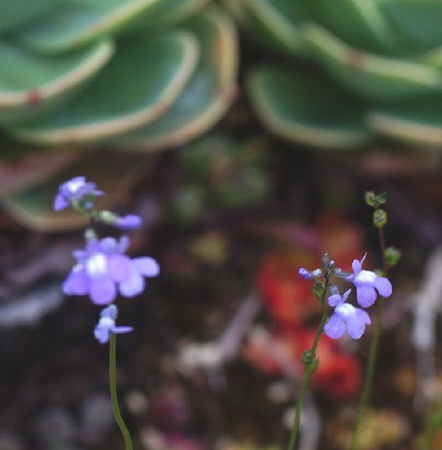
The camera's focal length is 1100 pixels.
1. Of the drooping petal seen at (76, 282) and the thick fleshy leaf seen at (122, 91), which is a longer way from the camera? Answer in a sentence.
Of the drooping petal seen at (76, 282) and the thick fleshy leaf seen at (122, 91), the more remote from the camera is the thick fleshy leaf.
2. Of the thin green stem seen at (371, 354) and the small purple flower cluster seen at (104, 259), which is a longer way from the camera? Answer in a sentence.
Of the thin green stem seen at (371, 354) and the small purple flower cluster seen at (104, 259), the more remote from the camera is the thin green stem.
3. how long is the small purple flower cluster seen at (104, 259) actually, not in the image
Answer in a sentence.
The estimated length of the small purple flower cluster seen at (104, 259) is 4.6 cm.
